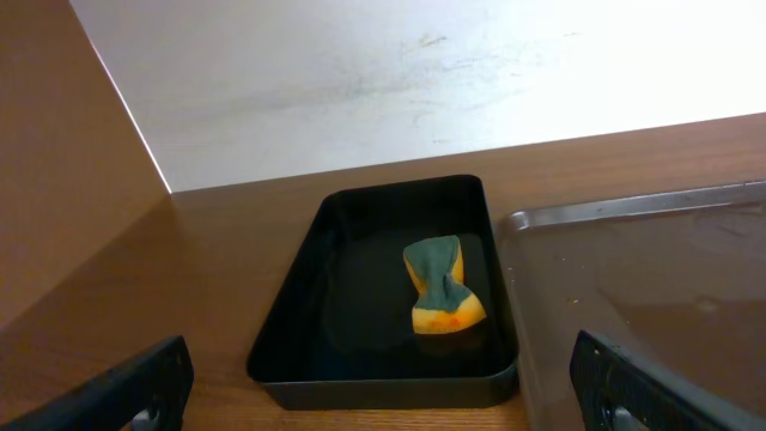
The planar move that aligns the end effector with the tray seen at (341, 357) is 3.3 centimeters to the left and 16.4 centimeters down.
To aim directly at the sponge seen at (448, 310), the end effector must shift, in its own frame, down.
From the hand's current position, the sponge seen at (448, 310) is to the right.
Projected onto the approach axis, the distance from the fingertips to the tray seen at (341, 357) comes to 15.7 centimeters.
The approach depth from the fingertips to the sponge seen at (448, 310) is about 16.6 centimeters.
